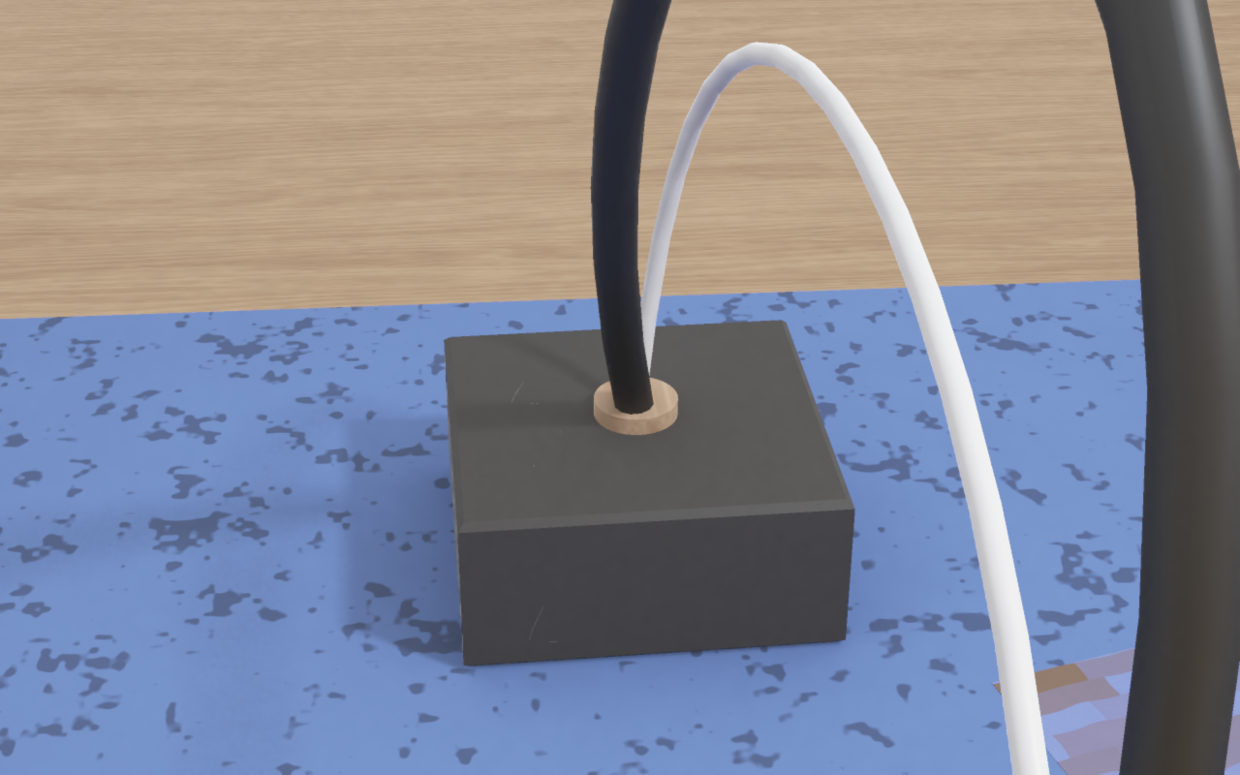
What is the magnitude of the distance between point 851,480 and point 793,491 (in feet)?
0.312

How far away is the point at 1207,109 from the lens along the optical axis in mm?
216

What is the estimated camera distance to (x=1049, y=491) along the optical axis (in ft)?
2.080

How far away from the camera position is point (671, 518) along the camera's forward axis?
54.0 centimetres

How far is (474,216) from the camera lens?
9.351ft

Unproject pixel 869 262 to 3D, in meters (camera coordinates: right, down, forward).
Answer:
(0.333, -0.167, 2.733)

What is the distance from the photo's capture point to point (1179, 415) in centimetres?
21.5

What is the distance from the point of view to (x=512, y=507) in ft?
1.776

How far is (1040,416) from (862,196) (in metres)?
2.263

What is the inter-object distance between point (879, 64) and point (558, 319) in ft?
8.836

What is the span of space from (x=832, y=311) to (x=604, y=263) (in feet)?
0.795

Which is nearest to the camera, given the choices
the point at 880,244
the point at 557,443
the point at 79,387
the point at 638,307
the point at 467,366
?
the point at 638,307

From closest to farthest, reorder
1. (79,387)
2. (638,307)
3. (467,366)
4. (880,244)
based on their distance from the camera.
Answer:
1. (638,307)
2. (467,366)
3. (79,387)
4. (880,244)

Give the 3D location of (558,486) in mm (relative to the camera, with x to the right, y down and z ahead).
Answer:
(-16, 27, 550)

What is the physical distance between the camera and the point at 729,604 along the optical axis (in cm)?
55.6

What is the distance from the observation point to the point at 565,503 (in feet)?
1.781

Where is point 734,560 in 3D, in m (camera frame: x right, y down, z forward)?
(0.031, 0.046, 0.549)

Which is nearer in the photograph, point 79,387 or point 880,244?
point 79,387

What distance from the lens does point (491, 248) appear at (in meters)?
2.766

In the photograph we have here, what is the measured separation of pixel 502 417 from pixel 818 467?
91 mm

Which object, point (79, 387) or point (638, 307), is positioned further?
point (79, 387)

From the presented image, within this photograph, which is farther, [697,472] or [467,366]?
[467,366]
